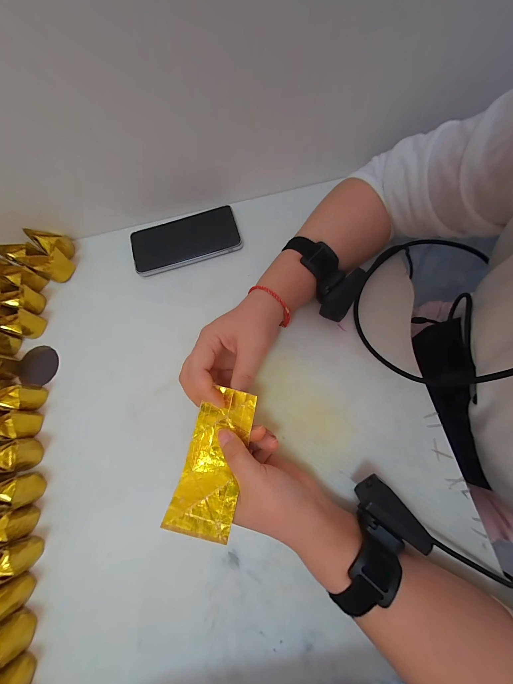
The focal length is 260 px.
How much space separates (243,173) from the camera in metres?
0.363

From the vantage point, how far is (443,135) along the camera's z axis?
256 millimetres

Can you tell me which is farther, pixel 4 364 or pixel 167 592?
pixel 4 364

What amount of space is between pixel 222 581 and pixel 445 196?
1.510ft

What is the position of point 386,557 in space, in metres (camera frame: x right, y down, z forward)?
(0.113, 0.187, 0.221)

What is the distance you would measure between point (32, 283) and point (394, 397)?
0.528m

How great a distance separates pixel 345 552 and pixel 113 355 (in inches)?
14.18

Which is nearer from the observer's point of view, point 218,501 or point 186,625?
point 218,501

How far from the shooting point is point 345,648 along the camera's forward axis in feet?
0.825

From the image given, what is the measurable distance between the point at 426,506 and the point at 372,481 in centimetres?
8.4

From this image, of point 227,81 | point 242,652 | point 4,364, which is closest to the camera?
point 227,81

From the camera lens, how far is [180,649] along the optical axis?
0.259 meters

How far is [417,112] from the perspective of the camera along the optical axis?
32.4cm

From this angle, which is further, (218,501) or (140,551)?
(140,551)

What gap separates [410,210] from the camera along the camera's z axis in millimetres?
281

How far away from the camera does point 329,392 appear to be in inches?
12.74

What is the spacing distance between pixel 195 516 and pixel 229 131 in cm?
39.9

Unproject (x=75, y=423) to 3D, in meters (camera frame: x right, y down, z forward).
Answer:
(-0.238, 0.108, 0.336)

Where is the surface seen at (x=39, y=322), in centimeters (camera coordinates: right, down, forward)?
(-30.7, -2.8, 36.2)

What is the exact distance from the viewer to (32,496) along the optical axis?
11.67 inches

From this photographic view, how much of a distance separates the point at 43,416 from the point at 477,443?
0.527 m

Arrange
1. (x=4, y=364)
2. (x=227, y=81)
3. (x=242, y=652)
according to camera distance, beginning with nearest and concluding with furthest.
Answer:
1. (x=227, y=81)
2. (x=242, y=652)
3. (x=4, y=364)

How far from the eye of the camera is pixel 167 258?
0.386m
